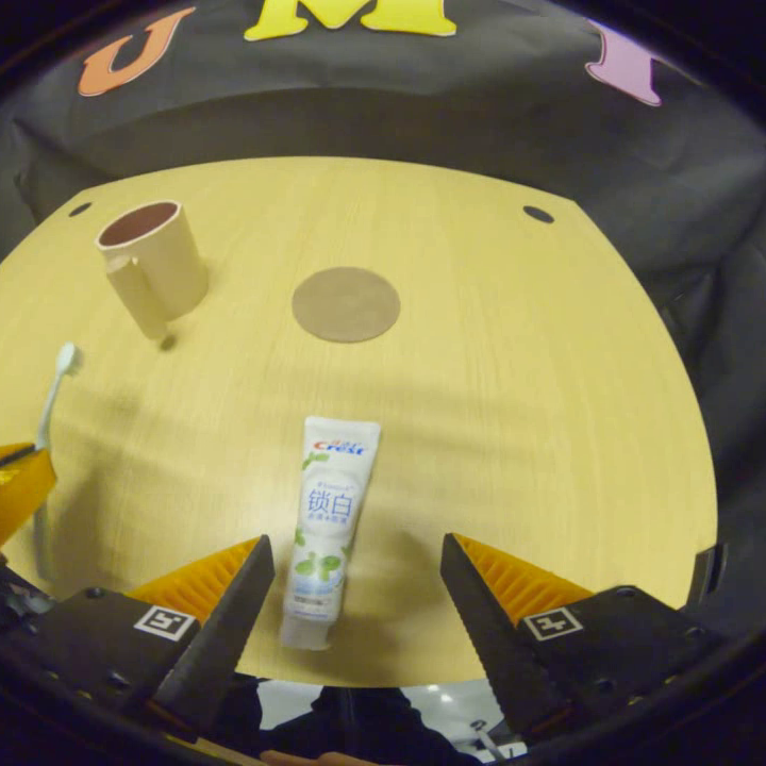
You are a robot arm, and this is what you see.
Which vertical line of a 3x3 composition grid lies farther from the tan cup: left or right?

right

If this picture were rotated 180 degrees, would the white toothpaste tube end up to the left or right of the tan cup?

left

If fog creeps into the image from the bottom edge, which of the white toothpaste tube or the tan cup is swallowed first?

the white toothpaste tube

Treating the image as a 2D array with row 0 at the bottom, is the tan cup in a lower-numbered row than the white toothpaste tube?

no

